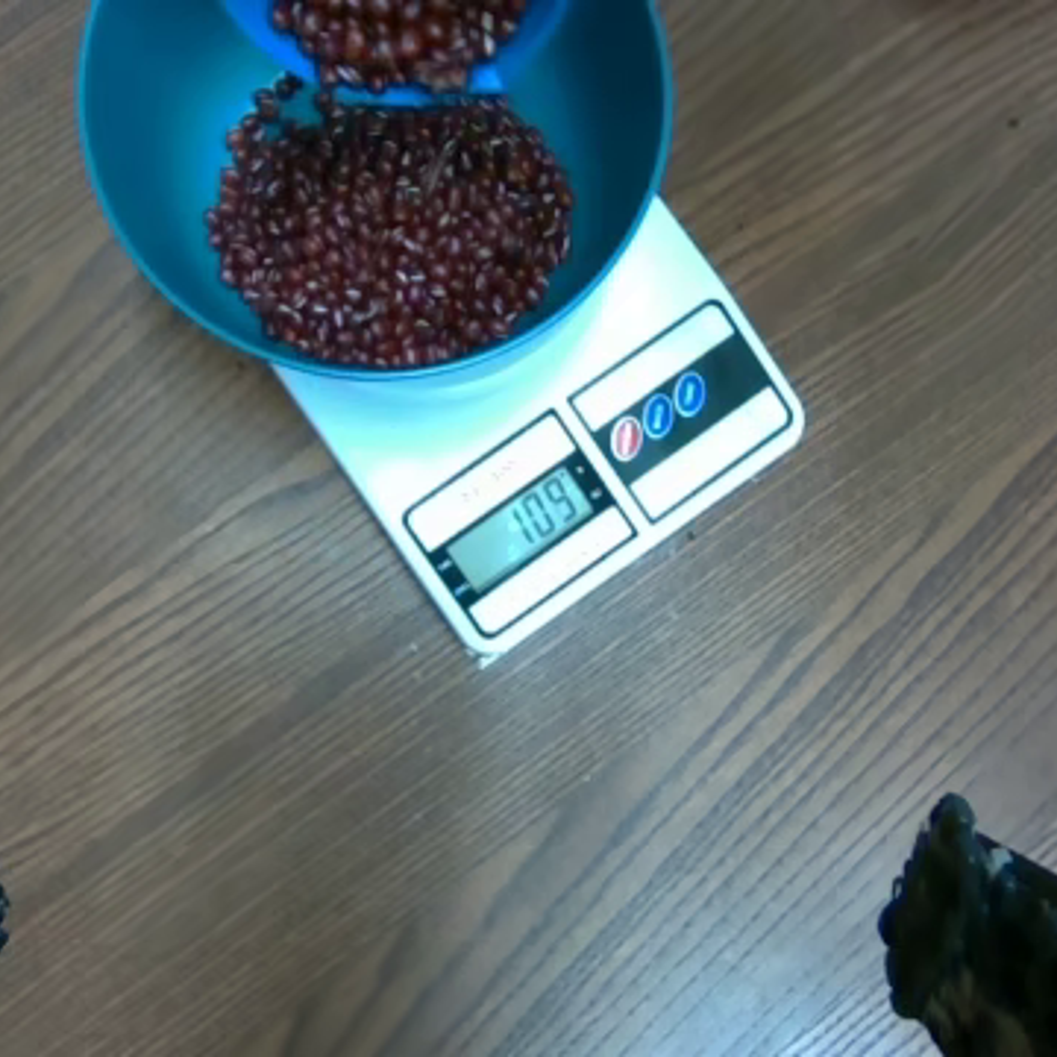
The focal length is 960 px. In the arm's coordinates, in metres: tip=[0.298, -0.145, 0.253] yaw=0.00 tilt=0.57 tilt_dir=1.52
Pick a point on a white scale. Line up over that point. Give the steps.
White scale: at (535, 465)
Spot straight below the gripper: (437, 700)
Gap right in the image ≈ 0.034 m
Gap up in the image ≈ 0.086 m
Image right, in the arm's axes = (cos(yaw), sin(yaw)) = (cos(0.00), sin(0.00)) = (1.000, 0.000)
Image up, in the arm's axes = (-sin(yaw), cos(yaw)) = (0.000, 1.000)
Move = gap right × image right + gap up × image up = 0.034 × (1.000, 0.000) + 0.086 × (0.000, 1.000) = (0.034, 0.086) m
Target = tip + move = (0.298, -0.145) + (0.034, 0.086) = (0.332, -0.059) m
Distance to move = √(0.034² + 0.086²) = 0.092 m
Lined up before moving (within 0.02 m)? 0.092 ≥ 0.02, so no
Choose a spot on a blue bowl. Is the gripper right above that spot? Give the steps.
Blue bowl: at (177, 68)
Spot straight below the gripper: (437, 700)
Gap right in the image ≈ -0.087 m
Gap up in the image ≈ 0.204 m
Image right, in the arm's axes = (cos(yaw), sin(yaw)) = (cos(0.00), sin(0.00)) = (1.000, 0.000)
Image up, in the arm's axes = (-sin(yaw), cos(yaw)) = (0.000, 1.000)
Move = gap right × image right + gap up × image up = -0.087 × (1.000, 0.000) + 0.204 × (0.000, 1.000) = (-0.087, 0.204) m
Target = tip + move = (0.298, -0.145) + (-0.087, 0.204) = (0.211, 0.059) m
Distance to move = √((-0.087)² + 0.204²) = 0.222 m
Lined up (within 0.02 m)? 0.222 ≥ 0.02, so no
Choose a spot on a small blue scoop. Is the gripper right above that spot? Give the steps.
Small blue scoop: at (274, 42)
Spot straight below the gripper: (437, 700)
Gap right in the image ≈ -0.045 m
Gap up in the image ≈ 0.172 m
Image right, in the arm's axes = (cos(yaw), sin(yaw)) = (cos(0.00), sin(0.00)) = (1.000, 0.000)
Image up, in the arm's axes = (-sin(yaw), cos(yaw)) = (0.000, 1.000)
Move = gap right × image right + gap up × image up = -0.045 × (1.000, 0.000) + 0.172 × (0.000, 1.000) = (-0.045, 0.172) m
Target = tip + move = (0.298, -0.145) + (-0.045, 0.172) = (0.253, 0.027) m
Distance to move = √((-0.045)² + 0.172²) = 0.178 m
Lined up (within 0.02 m)? 0.178 ≥ 0.02, so no
